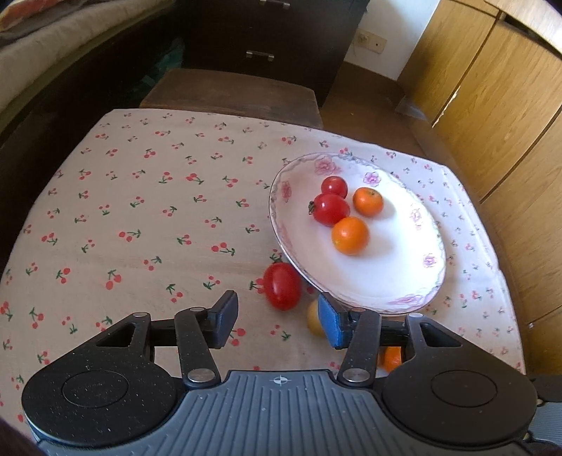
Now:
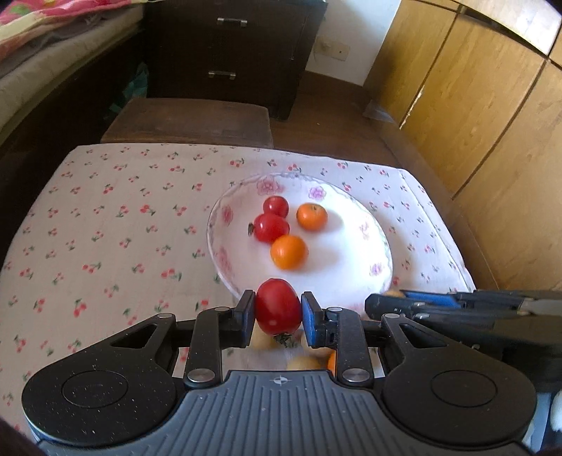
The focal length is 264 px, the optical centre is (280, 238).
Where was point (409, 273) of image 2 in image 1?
[453, 268]
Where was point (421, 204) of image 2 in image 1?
[462, 202]
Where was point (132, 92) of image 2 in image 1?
[166, 66]
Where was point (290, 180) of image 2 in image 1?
[347, 162]
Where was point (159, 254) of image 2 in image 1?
[208, 226]
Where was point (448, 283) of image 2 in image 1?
[485, 282]
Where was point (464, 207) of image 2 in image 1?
[491, 212]
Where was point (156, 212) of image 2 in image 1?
[204, 181]
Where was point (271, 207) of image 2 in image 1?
[331, 187]
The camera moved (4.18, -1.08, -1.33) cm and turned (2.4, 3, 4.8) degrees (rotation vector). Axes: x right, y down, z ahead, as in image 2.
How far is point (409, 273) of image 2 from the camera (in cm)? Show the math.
In image 1: (453, 268)
Lens distortion: too large to triangulate
Depth ~ 29.2 cm
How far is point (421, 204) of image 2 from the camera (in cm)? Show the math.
In image 1: (462, 202)
Lens distortion: too large to triangulate
Depth ~ 38.5 cm
